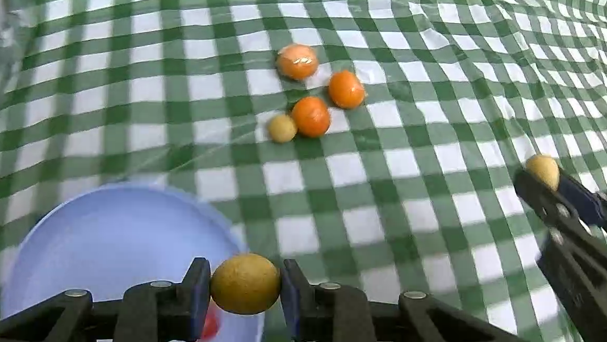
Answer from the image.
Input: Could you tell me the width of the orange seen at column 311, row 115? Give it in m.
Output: ~0.033 meters.
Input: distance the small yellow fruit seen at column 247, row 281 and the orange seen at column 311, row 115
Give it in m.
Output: ~0.246 meters.
